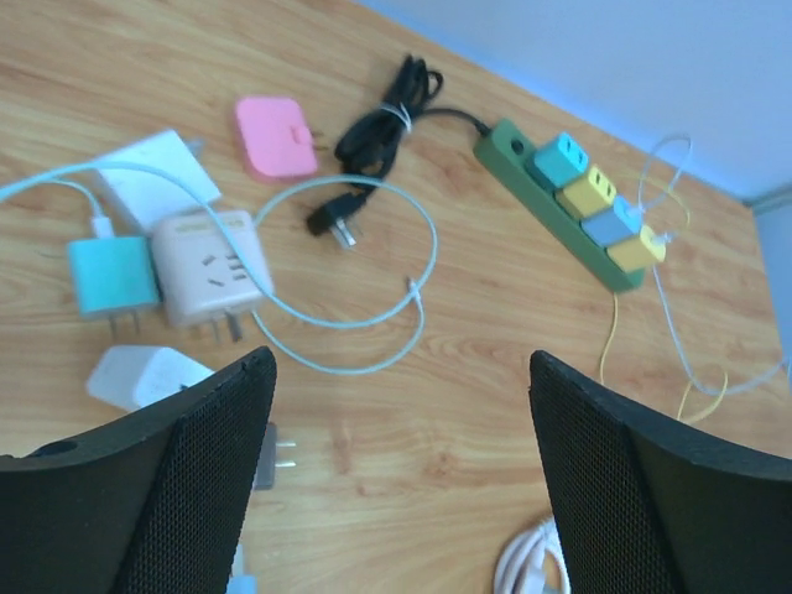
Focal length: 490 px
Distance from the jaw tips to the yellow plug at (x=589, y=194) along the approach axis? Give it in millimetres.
~311 millimetres

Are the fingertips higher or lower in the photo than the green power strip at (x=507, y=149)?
lower

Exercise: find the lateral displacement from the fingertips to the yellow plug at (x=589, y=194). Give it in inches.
7.2 inches to the right

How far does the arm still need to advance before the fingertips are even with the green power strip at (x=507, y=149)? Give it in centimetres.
~35.4 centimetres

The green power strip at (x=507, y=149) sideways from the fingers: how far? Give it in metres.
0.104 metres to the right

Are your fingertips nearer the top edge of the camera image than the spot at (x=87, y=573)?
yes

